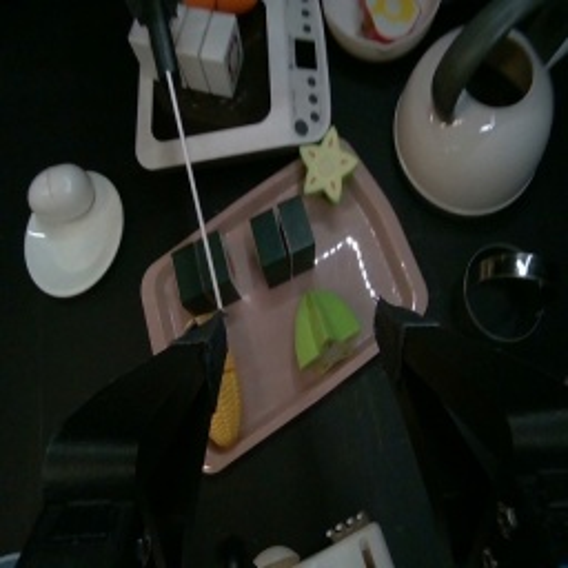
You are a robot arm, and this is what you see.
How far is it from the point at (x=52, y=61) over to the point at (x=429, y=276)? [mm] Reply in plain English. The distance is about 588 mm.
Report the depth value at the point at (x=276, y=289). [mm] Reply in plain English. It's roughly 351 mm from the lens.
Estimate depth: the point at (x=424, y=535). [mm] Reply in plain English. 274 mm or so.
